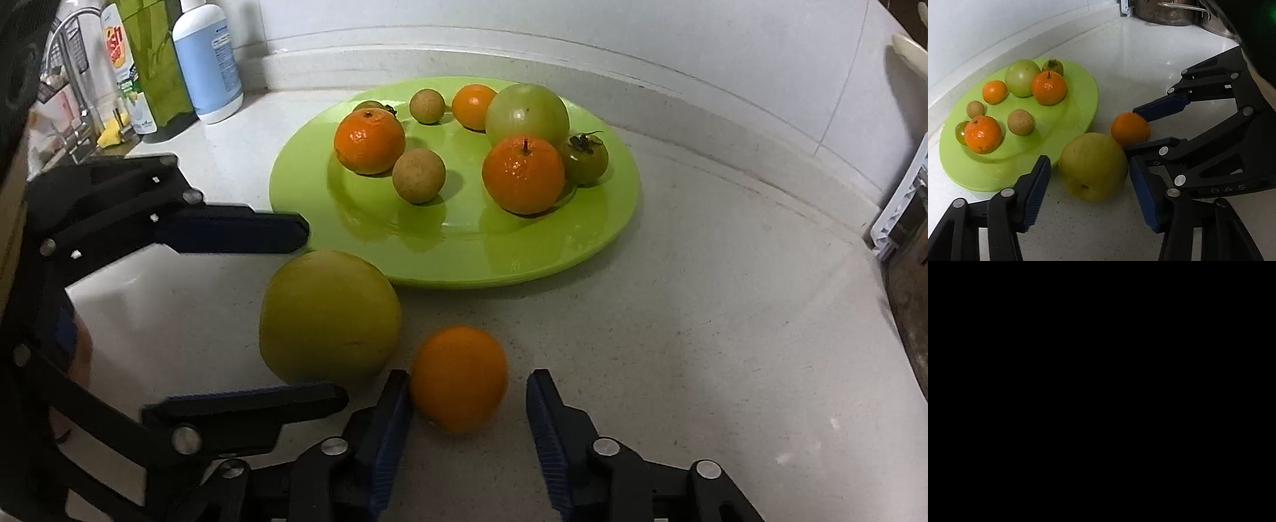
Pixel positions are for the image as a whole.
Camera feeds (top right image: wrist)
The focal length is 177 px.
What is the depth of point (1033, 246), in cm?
10.1
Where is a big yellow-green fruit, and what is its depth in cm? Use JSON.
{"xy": [1093, 166], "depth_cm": 10.2}
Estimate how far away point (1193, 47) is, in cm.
29.8
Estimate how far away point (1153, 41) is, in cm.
32.4
